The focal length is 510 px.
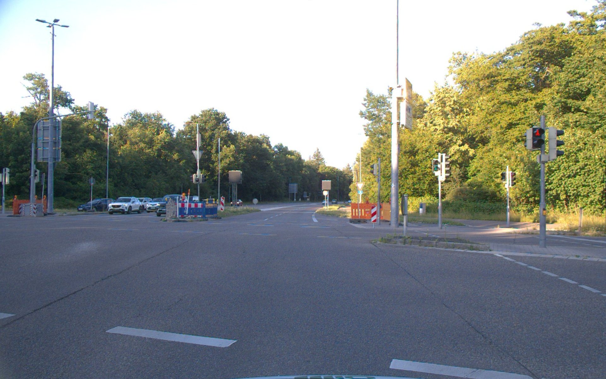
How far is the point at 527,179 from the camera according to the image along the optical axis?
35.6m

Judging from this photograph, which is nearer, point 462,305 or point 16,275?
point 462,305

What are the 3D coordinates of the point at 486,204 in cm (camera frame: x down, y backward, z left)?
(131, -3931, -1375)

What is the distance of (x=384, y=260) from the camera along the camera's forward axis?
36.1 feet

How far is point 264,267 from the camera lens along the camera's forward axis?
1009cm

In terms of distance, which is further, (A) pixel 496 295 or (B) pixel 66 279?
(B) pixel 66 279

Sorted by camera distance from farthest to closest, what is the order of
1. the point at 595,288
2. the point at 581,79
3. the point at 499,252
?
the point at 581,79
the point at 499,252
the point at 595,288

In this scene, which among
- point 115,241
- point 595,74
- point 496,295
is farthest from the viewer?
point 595,74

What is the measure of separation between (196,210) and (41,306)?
28130 mm

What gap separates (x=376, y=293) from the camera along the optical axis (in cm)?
748

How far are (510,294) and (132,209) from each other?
139ft

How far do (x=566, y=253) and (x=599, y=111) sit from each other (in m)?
25.8

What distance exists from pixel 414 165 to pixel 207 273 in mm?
46231

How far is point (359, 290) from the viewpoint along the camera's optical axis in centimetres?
779

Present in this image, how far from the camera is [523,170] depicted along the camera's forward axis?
3715cm

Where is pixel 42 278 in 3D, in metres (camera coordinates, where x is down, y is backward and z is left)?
(1.51, -8.80, 4.59)

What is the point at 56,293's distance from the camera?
7556 mm

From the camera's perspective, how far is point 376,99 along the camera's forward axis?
73.5 meters

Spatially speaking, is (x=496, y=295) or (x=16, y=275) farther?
(x=16, y=275)

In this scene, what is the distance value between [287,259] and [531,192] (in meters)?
30.5

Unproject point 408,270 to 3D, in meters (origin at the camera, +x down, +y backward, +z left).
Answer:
(1.52, -9.62, -1.90)

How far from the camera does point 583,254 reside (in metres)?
12.0

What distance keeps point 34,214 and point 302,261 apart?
1202 inches
